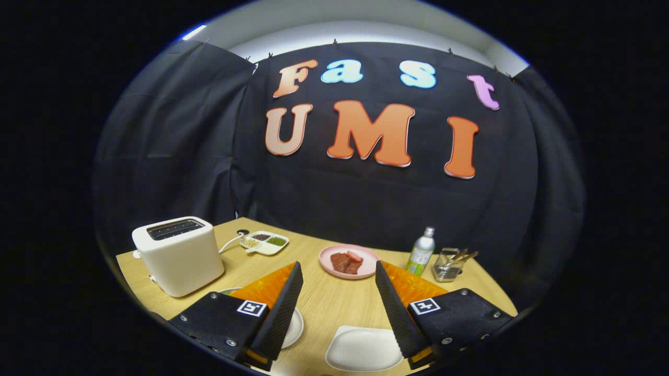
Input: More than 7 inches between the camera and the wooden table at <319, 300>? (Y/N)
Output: Y
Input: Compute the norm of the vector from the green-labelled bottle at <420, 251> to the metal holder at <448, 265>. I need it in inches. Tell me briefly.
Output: ~5 inches
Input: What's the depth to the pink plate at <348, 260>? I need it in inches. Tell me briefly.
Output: Close to 18 inches.
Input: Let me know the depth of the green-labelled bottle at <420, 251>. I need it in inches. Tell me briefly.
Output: Estimated at 15 inches.
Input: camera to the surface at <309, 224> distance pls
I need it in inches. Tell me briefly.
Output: 33 inches from the camera.
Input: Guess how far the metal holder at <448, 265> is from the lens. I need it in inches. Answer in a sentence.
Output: It's roughly 15 inches from the lens.
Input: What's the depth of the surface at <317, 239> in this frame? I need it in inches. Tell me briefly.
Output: Approximately 26 inches.
